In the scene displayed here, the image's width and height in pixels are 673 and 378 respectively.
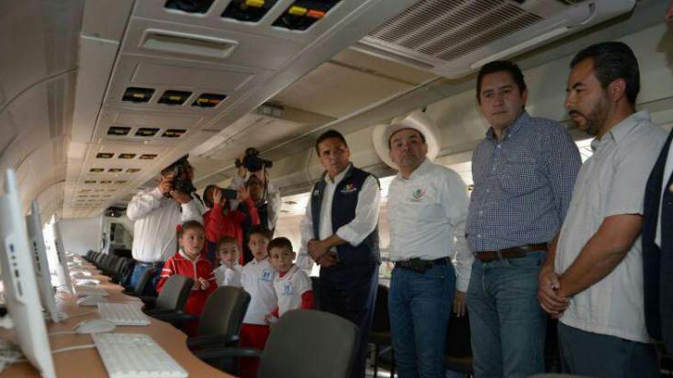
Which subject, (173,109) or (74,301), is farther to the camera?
(173,109)

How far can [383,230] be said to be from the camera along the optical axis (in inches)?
397

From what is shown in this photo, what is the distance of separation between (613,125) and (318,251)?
2178 mm

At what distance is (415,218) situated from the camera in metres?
3.24

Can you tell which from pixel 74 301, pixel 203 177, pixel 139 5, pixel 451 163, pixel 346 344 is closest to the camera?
pixel 346 344

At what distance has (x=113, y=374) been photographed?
1407 mm

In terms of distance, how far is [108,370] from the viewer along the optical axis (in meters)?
1.46

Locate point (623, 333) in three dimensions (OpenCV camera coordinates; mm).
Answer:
(996, 504, 1821)

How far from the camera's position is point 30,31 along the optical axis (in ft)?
9.09

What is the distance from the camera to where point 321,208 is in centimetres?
403

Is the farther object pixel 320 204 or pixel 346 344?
pixel 320 204

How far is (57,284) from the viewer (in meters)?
4.91

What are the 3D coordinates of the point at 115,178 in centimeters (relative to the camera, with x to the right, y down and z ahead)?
(-338, -16, 784)

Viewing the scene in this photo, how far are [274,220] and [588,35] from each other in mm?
3764

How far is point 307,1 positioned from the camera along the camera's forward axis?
2.25 metres

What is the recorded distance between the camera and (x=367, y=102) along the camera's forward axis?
5610 mm

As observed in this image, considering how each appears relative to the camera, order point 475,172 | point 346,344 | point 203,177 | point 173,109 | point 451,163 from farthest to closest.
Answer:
1. point 203,177
2. point 451,163
3. point 173,109
4. point 475,172
5. point 346,344

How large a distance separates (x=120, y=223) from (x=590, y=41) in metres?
22.0

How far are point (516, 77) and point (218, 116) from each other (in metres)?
2.48

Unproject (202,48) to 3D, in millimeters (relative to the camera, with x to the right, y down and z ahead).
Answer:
(-735, -770, 2835)

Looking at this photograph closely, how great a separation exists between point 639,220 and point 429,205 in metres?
1.47

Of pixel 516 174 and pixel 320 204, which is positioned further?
pixel 320 204

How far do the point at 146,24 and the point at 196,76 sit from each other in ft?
2.68
